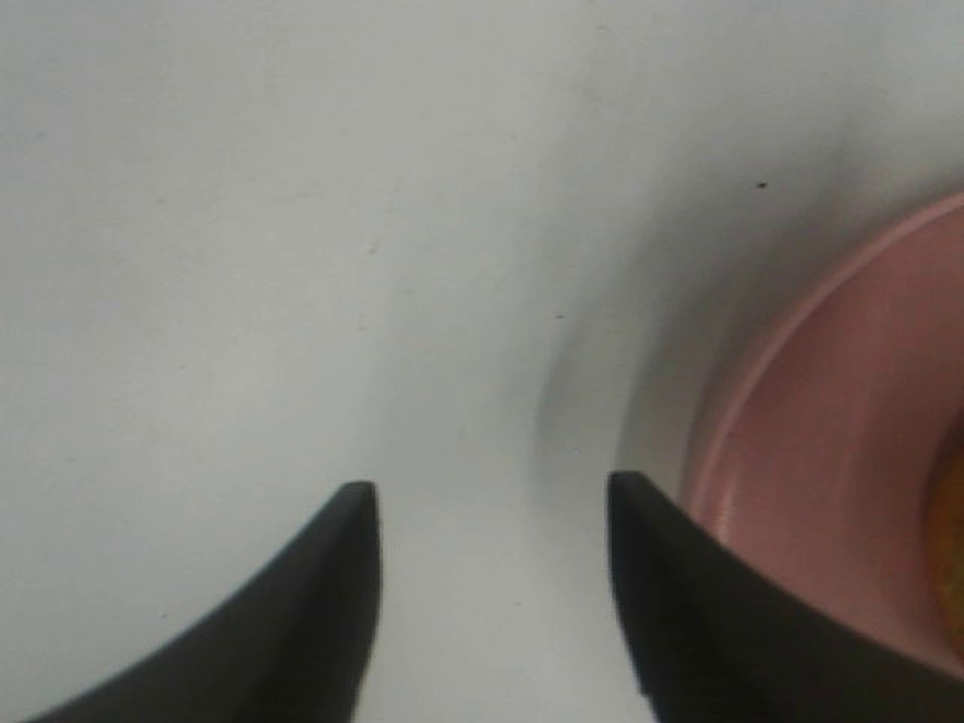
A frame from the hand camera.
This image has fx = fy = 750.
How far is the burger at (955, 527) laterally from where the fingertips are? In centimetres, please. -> right 13.0 cm
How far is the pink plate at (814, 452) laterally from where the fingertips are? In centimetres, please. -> right 9.2 cm
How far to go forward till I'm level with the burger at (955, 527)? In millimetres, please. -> 70 mm
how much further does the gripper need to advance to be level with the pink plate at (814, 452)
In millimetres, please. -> 78 mm
